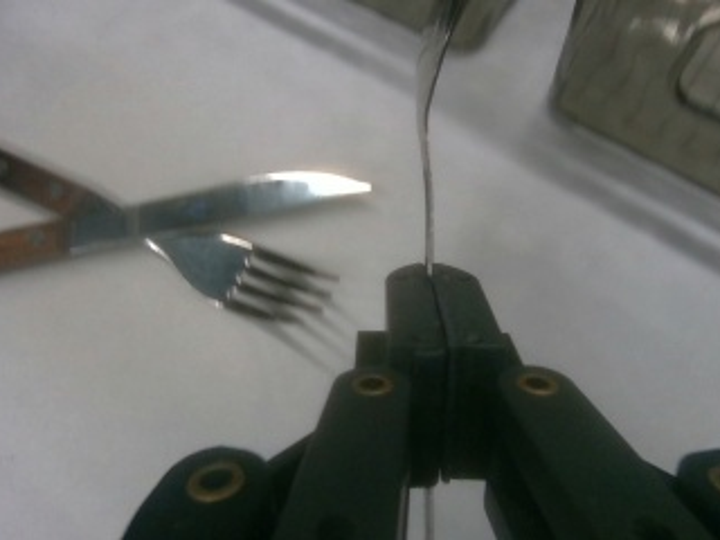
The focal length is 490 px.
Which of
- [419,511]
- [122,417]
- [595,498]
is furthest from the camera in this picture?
[122,417]

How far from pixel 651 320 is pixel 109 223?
0.600ft

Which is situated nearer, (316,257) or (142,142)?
(316,257)

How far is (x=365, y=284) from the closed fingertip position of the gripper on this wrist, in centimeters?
5.3

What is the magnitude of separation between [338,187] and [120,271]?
0.273 ft

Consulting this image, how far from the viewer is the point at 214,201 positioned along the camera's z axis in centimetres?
17.2

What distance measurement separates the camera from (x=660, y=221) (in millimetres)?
155

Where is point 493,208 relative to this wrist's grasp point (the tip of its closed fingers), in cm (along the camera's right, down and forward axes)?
(3.1, -2.8, 5.3)

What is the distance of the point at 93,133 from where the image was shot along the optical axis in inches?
7.81

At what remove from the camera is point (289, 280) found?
165 mm

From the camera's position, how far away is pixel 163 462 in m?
0.155

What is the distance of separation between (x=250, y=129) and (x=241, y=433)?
0.110m

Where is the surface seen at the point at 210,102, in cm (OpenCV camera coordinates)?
(-5.9, -6.6, 19.5)

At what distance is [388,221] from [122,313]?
0.097m

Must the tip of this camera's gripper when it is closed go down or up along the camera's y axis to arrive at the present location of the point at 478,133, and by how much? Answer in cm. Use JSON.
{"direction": "up", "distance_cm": 5.6}

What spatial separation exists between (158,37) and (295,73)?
0.065 m

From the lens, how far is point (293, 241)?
0.172 m

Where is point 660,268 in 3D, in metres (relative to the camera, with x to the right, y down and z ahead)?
(0.096, 0.000, 0.150)

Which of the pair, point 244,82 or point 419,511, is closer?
point 419,511

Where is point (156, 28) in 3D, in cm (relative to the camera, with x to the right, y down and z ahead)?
(-8.6, -10.3, 21.1)

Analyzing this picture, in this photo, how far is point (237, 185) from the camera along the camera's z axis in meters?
0.173

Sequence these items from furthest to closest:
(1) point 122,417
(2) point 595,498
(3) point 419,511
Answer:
(1) point 122,417, (3) point 419,511, (2) point 595,498

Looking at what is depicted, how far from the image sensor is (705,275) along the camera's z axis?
14.8 cm

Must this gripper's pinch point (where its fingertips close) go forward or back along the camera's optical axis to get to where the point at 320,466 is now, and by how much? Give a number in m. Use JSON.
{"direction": "back", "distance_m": 0.056}

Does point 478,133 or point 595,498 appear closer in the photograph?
point 595,498

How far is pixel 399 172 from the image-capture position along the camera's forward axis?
17.4cm

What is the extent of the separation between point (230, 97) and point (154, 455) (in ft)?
0.435
